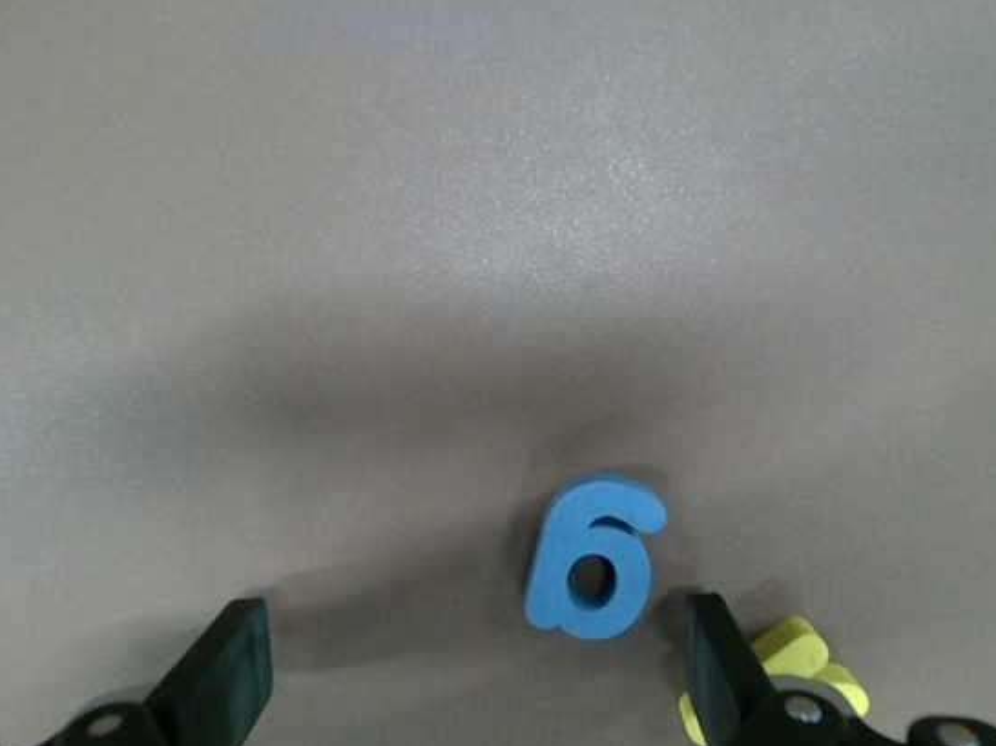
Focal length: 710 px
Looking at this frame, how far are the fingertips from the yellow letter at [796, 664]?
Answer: approximately 69 mm
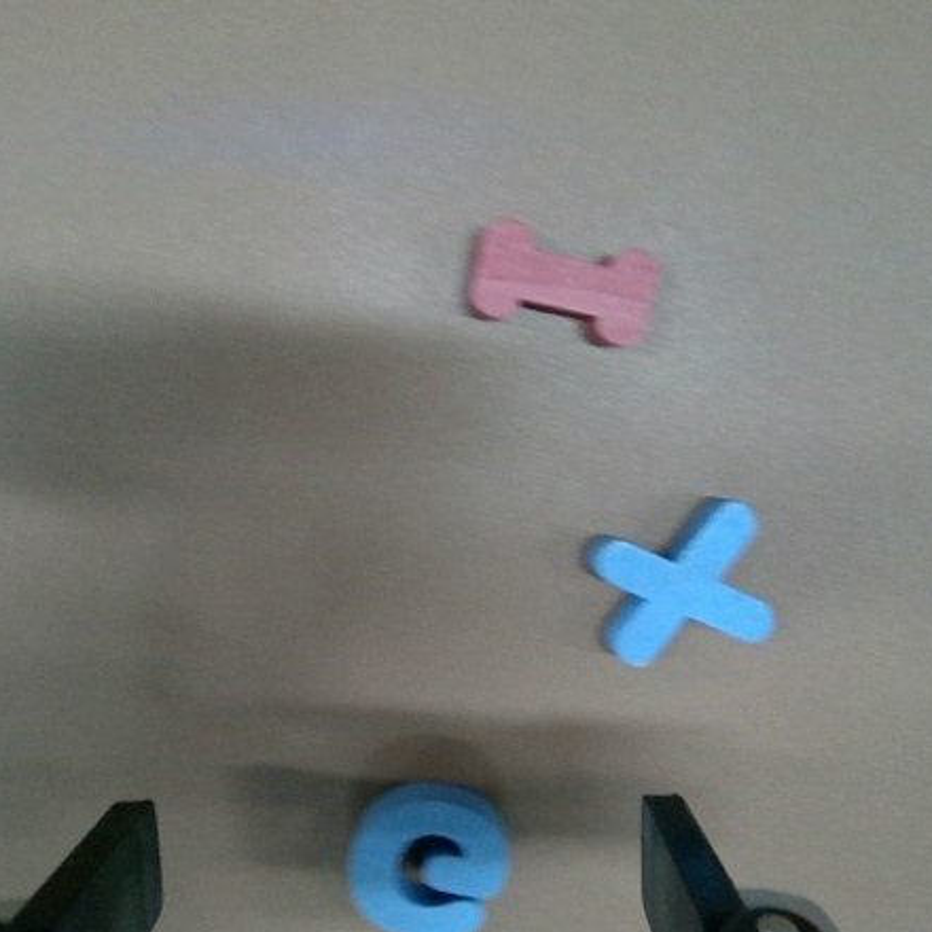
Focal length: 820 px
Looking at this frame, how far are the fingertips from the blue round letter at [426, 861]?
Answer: approximately 11 mm
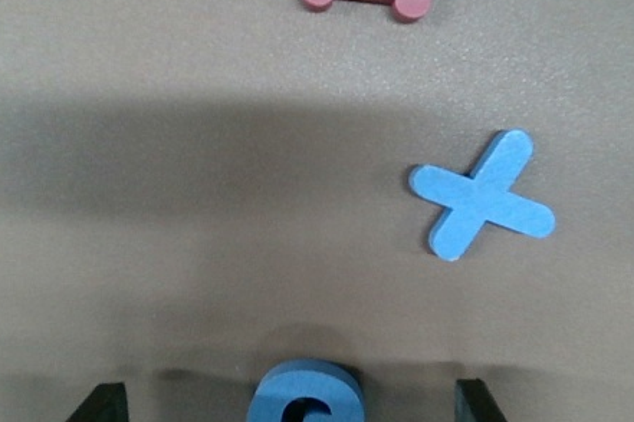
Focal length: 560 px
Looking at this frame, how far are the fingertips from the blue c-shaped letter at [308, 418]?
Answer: approximately 17 mm
